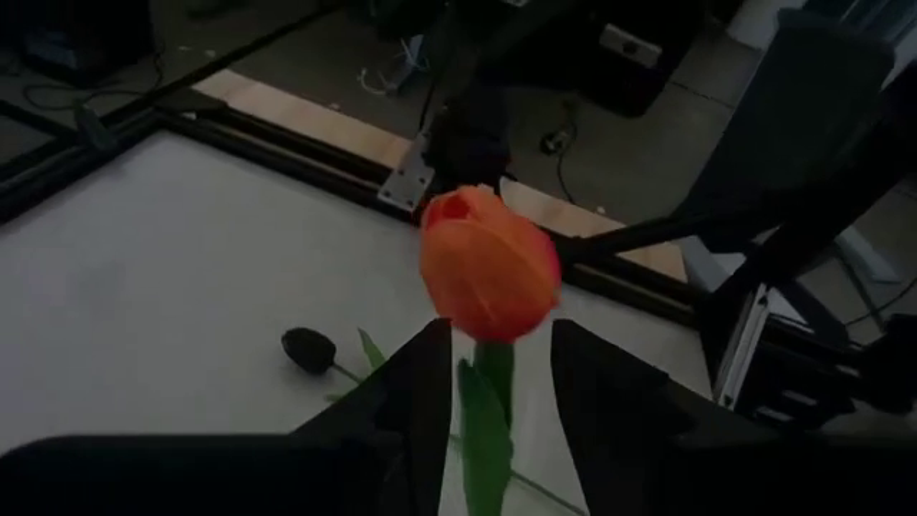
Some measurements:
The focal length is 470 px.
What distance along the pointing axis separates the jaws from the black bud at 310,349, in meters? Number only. 0.239
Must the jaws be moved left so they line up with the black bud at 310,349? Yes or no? Yes.
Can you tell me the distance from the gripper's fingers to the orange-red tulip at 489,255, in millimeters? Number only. 22
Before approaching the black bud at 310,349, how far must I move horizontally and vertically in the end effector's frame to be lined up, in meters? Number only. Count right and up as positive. [-0.136, -0.142]
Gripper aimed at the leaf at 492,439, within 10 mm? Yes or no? No.
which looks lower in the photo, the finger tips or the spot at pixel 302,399 The spot at pixel 302,399.
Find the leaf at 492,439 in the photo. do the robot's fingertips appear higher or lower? Higher.
